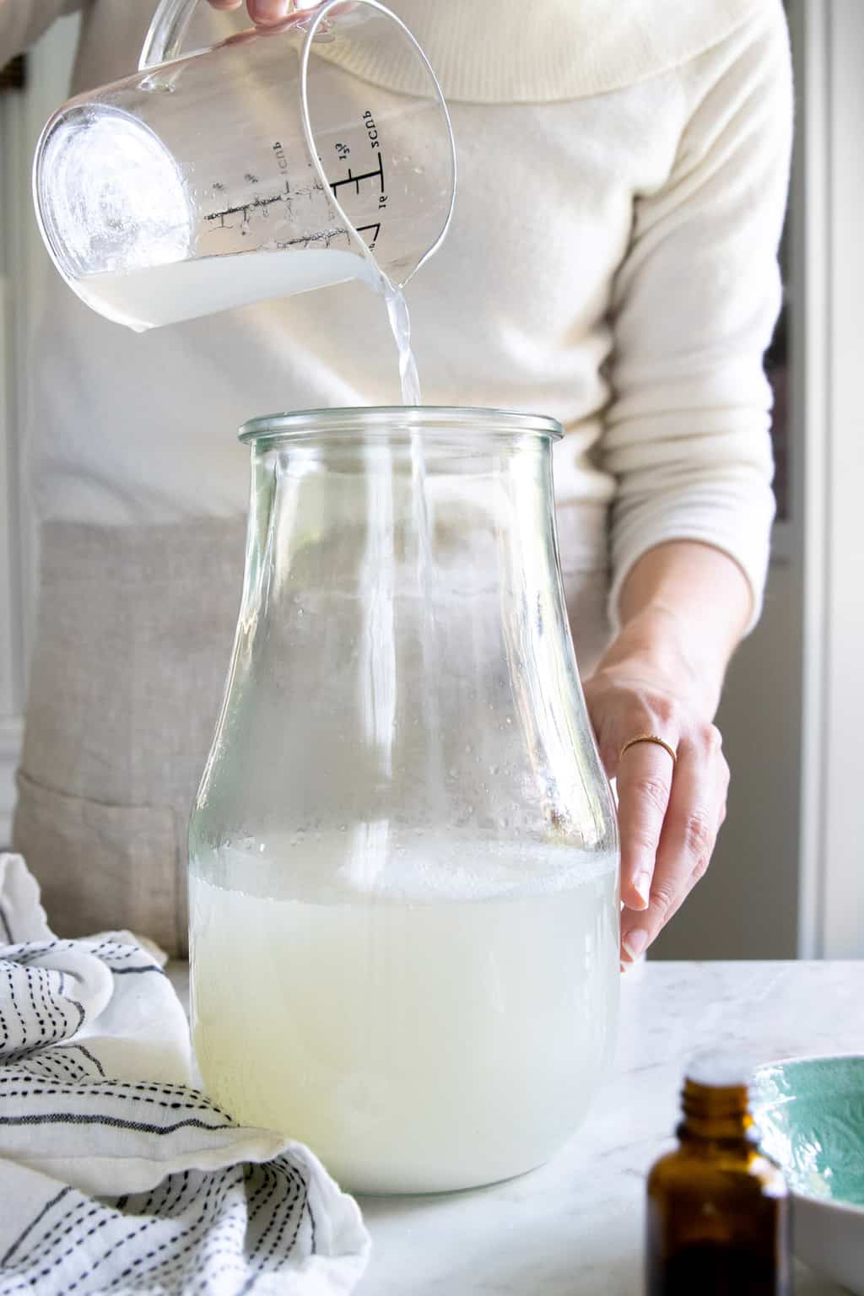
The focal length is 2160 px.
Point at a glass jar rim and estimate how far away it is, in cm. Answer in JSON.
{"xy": [399, 421], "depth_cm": 71.8}
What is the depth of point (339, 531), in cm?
73.4
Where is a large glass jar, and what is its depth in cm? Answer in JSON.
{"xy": [404, 810], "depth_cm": 71.1}
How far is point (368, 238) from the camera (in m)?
0.823
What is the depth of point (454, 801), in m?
0.716
